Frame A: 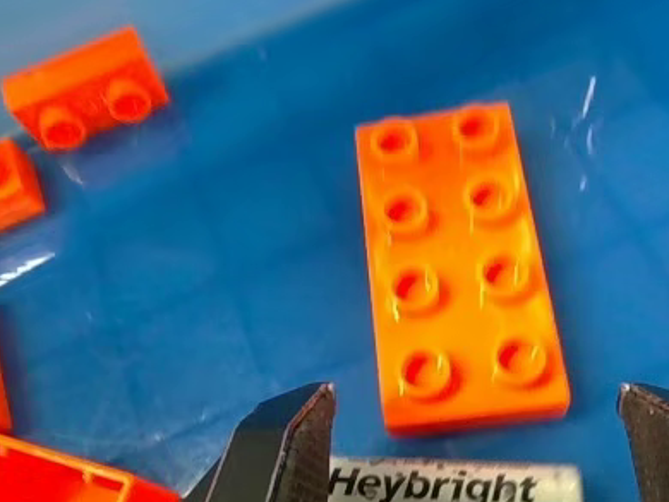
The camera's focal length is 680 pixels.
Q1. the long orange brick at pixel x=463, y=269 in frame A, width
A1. about 1.3 inches

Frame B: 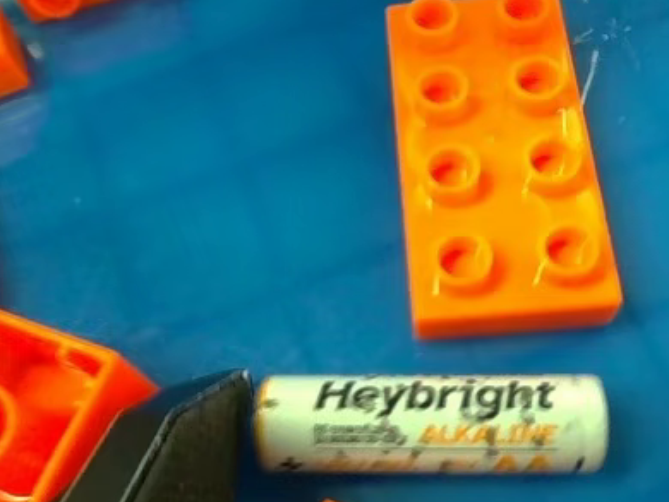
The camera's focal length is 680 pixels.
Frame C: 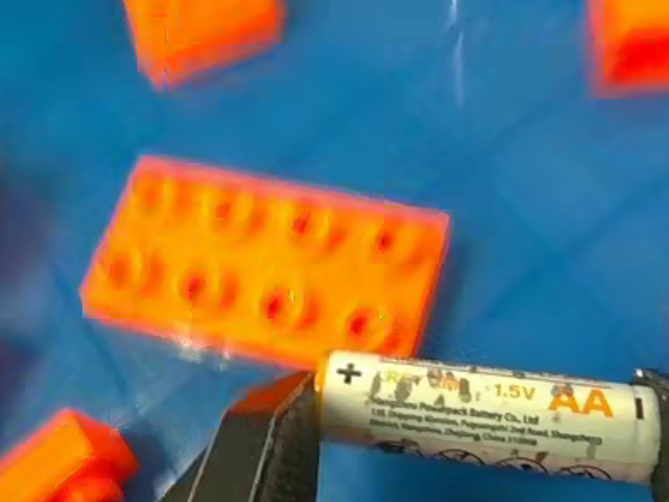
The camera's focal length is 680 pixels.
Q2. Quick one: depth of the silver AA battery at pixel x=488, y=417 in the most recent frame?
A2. about 3.8 inches

